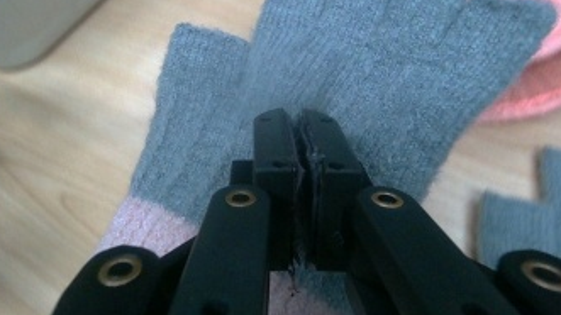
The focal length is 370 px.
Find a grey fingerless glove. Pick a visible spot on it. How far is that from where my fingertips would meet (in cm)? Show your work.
Where the fingertips would meet: at (284, 153), depth ≈ 11.2 cm
Grey fingerless glove: at (370, 66), depth ≈ 14.8 cm
Forward = object depth - fingertip depth = 14.8 - 11.2 = 3.6 cm
Right of the fingertips ≈ 3.8 cm
Down from the fingertips ≈ -3.2 cm
Straight-line distance = √(forward² + right² + down²) = √(3.6² + 3.8² + (-3.2)²) = 6.1 cm
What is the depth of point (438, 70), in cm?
13.4
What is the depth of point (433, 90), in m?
0.132
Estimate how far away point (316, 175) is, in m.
0.084
